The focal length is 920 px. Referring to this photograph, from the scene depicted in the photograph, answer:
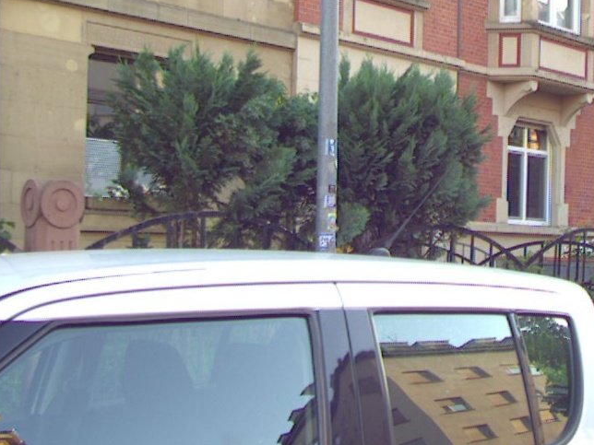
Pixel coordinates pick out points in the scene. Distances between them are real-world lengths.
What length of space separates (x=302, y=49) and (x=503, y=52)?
4.71 meters

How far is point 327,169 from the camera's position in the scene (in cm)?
603

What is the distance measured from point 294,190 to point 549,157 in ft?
41.8

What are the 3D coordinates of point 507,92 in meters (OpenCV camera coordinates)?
(3.93, -2.32, 16.99)

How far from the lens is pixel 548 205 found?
1823 centimetres

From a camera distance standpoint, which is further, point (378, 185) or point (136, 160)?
point (378, 185)

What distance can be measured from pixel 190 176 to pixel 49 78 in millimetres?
6207

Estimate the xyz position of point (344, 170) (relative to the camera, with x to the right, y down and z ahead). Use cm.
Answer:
(34, -35, 650)

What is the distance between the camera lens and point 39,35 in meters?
11.3

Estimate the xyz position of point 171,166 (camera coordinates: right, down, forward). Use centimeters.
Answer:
(-81, -35, 592)

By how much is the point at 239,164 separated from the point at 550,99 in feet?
43.6

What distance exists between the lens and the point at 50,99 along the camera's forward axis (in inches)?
448

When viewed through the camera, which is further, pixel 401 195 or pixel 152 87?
pixel 401 195

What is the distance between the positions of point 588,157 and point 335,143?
44.5 feet

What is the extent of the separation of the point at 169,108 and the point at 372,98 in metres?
1.55

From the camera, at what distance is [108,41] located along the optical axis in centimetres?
1190

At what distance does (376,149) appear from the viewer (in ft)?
21.4

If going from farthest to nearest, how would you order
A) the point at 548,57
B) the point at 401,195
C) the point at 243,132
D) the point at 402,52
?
the point at 548,57 → the point at 402,52 → the point at 401,195 → the point at 243,132

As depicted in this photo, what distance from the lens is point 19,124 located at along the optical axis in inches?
439

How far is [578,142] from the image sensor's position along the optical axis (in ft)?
60.6

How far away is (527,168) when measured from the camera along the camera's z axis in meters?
17.8

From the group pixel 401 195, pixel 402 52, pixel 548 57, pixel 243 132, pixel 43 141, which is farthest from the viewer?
pixel 548 57

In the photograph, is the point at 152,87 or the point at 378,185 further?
the point at 378,185
